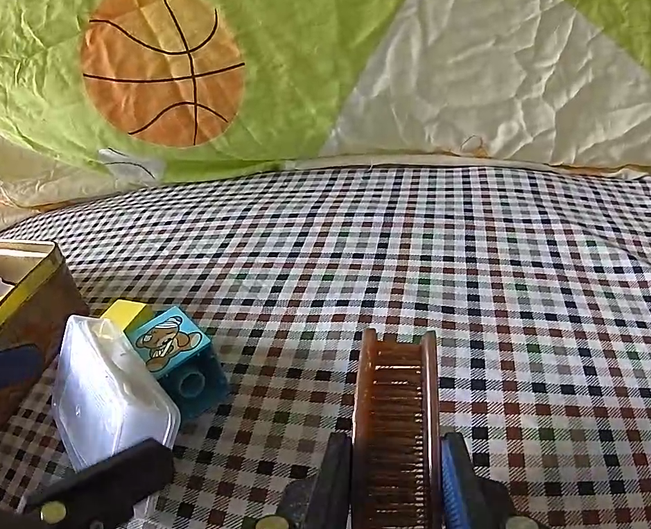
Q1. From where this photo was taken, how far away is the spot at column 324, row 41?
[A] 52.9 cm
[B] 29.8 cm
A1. [B]

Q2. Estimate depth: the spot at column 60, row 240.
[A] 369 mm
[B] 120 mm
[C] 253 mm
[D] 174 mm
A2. [A]

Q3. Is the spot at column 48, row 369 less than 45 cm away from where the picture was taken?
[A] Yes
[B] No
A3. [A]

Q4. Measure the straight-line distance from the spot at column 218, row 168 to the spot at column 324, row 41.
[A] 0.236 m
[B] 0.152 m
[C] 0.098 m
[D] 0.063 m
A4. [B]

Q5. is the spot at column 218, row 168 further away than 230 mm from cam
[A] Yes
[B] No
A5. [A]

